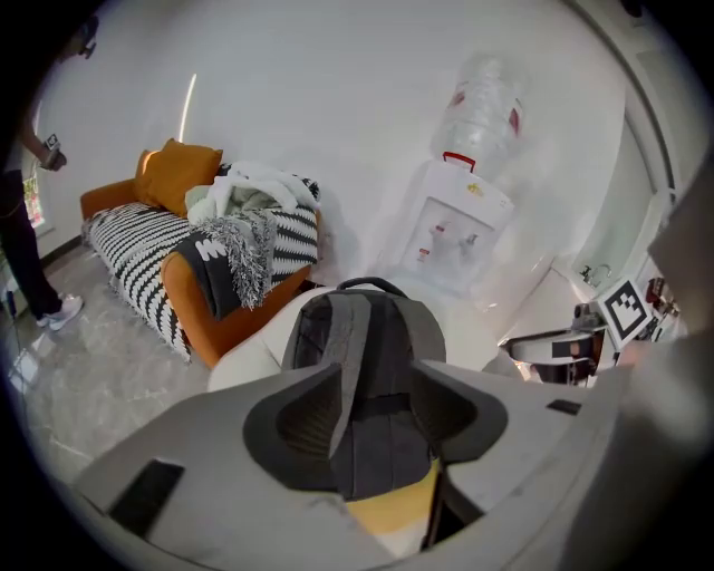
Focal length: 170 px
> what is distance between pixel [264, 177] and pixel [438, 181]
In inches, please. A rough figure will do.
20
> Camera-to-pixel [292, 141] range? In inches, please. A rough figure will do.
23
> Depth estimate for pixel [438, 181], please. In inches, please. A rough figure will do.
15
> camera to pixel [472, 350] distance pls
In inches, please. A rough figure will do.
16
